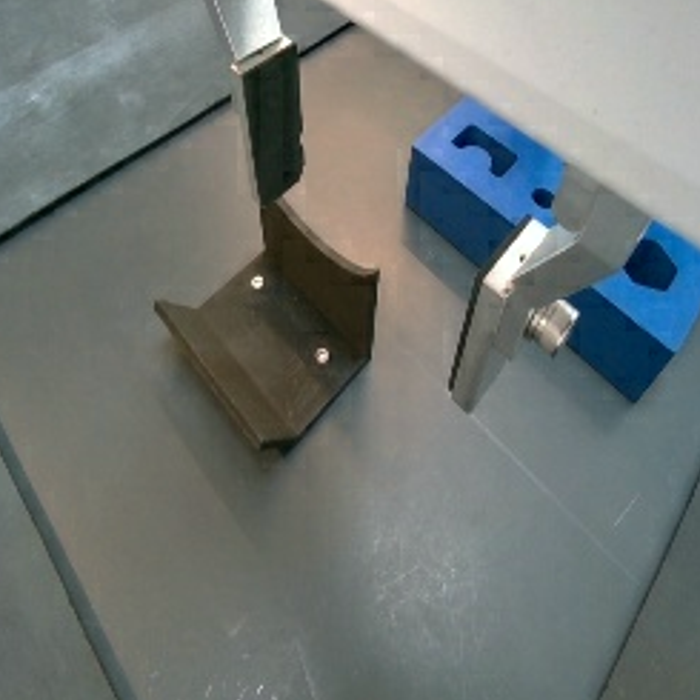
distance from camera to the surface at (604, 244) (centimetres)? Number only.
8.3
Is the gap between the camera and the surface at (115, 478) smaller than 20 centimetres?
No
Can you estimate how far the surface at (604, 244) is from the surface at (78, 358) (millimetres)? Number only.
361
